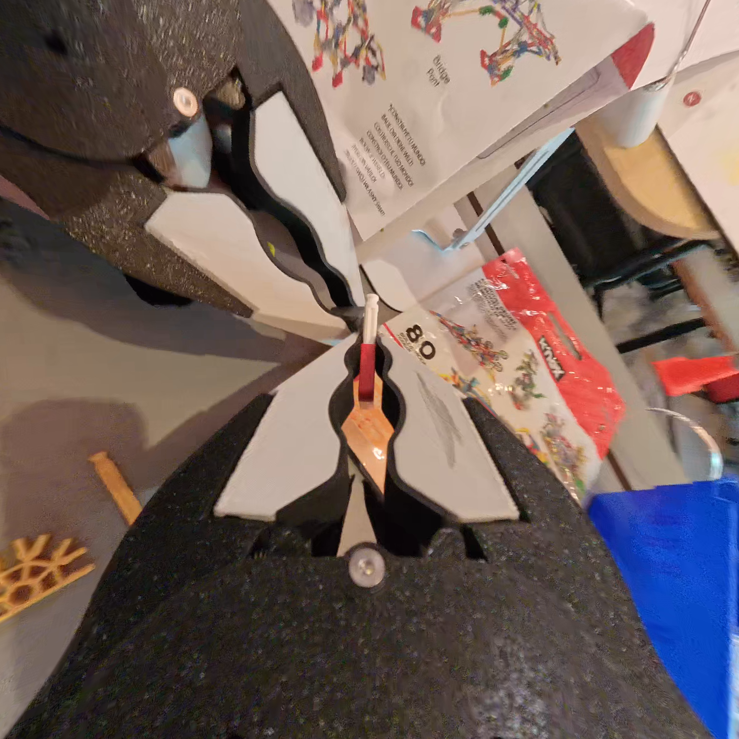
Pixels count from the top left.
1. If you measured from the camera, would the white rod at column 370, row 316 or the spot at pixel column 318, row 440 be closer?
spot at pixel column 318, row 440
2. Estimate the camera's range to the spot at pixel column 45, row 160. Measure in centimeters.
7.3
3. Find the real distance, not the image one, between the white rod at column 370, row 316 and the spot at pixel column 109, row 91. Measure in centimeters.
9.6
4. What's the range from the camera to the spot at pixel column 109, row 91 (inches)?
2.9
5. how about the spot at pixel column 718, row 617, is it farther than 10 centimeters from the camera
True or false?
True.
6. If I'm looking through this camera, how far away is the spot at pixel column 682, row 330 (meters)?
1.420
